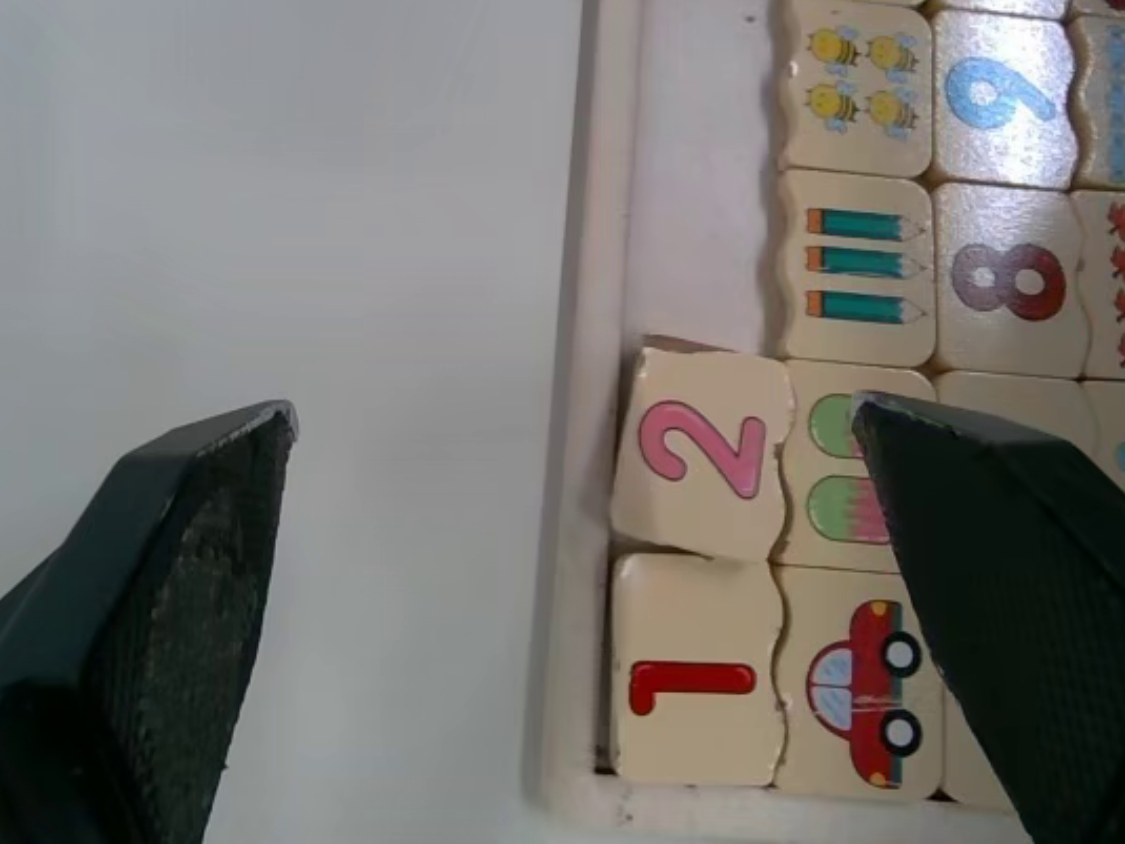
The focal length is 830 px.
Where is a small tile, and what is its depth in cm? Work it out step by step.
Pixel: (697, 624)
Edges: (697, 558), (697, 784)
Span in the image = 784 - 558 = 226 px
True span ≈ 3.6 cm
Distance from the camera = focal length * true span / span in the image = 830 * 3.6 / 226 = 13.2 cm
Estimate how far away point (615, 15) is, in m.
0.162
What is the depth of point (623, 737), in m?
0.136
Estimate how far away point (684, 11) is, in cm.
16.3
